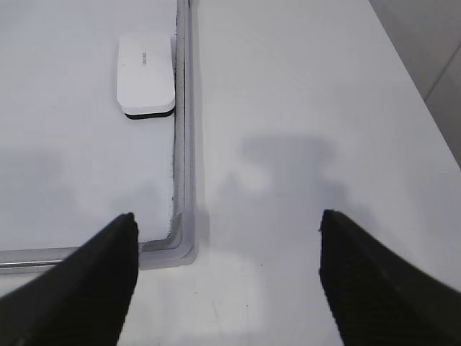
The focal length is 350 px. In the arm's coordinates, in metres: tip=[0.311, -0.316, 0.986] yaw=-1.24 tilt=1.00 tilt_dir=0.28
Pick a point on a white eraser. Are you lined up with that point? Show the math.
White eraser: pixel (145, 66)
Where the gripper would land, going straight down: (207, 323)
Offset right in the image ≈ -0.078 m
Offset up in the image ≈ 0.276 m
Image right, in the arm's axes = (cos(yaw), sin(yaw)) = (cos(-1.24), sin(-1.24)) = (0.325, -0.946)
Image up, in the arm's axes = (-sin(yaw), cos(yaw)) = (0.946, 0.325)
Move = offset right × image right + offset up × image up = -0.078 × (0.325, -0.946) + 0.276 × (0.946, 0.325) = (0.236, 0.163) m
New position = tip + move = (0.311, -0.316) + (0.236, 0.163) = (0.547, -0.153) m
Distance to move = √(0.236² + 0.163²) = 0.287 m
Lined up (within 0.02 m)? 0.287 ≥ 0.02, so no
